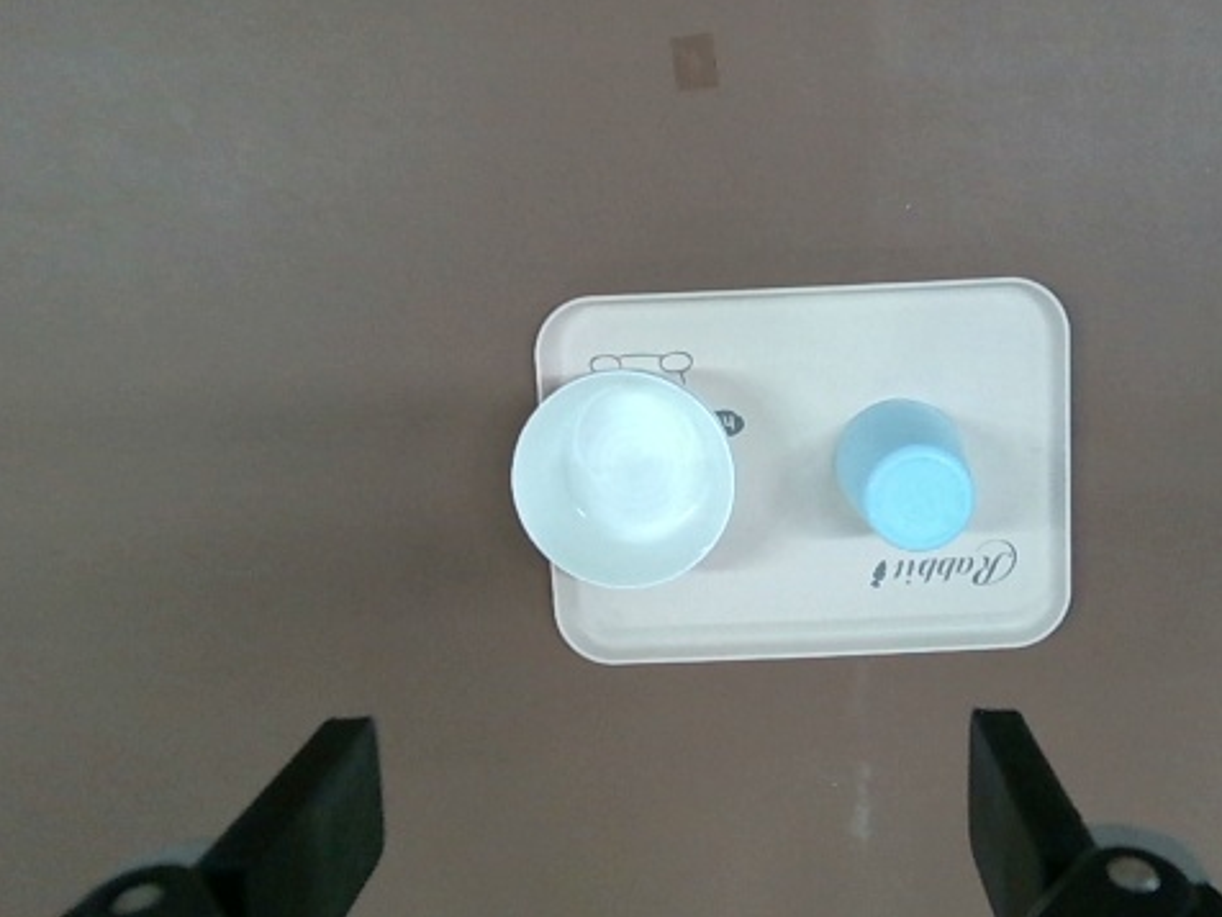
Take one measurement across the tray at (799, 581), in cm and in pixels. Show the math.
Actual size: about 22.2 cm
Edge pixels: (799, 287), (816, 657)
Size in the image = sqrt((816 - 799)^2 + (657 - 287)^2) = 370 px
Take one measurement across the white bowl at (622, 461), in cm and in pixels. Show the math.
Actual size: about 11.9 cm
Edge pixels: (512, 479), (732, 479)
Size in the image = 732 - 512 = 220 px
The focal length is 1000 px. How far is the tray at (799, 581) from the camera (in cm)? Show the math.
Depth = focal length * actual size / size in the image = 1000 * 22.2 / 370 = 60.0 cm
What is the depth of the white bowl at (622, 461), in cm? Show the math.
Depth = focal length * actual size / size in the image = 1000 * 11.9 / 220 = 54.1 cm
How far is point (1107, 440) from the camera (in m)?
0.584
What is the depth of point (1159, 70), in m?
0.557
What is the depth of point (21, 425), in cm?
58.9
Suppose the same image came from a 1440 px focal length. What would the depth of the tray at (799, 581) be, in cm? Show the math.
Depth = focal length * actual size / size in the image = 1440 * 22.2 / 370 = 86.4 cm
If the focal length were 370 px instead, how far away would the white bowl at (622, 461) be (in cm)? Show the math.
Depth = focal length * actual size / size in the image = 370 * 11.9 / 220 = 20.0 cm
